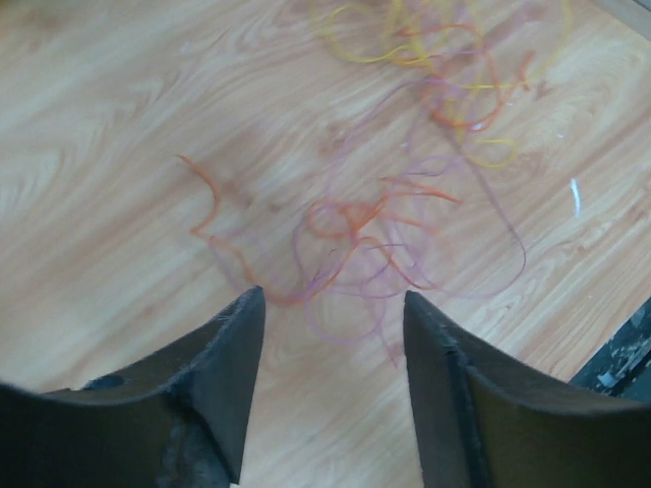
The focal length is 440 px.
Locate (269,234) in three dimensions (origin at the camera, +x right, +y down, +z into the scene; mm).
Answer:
(-42, -7, 328)

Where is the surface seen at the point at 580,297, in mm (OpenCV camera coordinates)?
(217, 45, 366)

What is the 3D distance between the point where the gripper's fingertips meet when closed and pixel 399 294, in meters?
0.199

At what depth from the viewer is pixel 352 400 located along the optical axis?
322 mm

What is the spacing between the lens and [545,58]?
391 mm

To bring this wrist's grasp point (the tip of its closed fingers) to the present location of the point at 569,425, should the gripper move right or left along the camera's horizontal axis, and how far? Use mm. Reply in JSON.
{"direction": "right", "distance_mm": 22}

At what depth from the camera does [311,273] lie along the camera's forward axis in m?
0.330

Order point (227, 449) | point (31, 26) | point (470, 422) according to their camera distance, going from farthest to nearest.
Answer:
point (31, 26) > point (227, 449) > point (470, 422)

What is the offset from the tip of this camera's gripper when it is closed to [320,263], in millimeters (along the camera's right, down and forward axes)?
(-6, -4, 183)

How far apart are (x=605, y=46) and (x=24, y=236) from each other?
20.14 inches

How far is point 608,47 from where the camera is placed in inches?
15.94

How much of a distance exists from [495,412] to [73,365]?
308 millimetres

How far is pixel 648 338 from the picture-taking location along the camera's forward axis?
0.373m

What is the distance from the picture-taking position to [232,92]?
1.108 feet

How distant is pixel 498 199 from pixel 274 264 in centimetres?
19.4

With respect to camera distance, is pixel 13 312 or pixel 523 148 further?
pixel 523 148

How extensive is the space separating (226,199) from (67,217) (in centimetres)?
10.8

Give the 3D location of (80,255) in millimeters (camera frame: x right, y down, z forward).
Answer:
(-168, 8, 304)

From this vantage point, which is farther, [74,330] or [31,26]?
[31,26]

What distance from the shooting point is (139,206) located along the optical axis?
0.315 m

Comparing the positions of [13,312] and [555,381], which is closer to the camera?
[555,381]

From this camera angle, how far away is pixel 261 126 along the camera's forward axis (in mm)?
338

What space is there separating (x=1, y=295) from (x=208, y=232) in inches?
5.47

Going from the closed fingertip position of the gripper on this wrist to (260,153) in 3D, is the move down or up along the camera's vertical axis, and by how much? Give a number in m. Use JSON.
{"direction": "up", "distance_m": 0.088}

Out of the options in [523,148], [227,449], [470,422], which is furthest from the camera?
[523,148]

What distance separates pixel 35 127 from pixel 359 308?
0.264 metres

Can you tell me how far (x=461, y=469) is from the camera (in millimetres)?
76
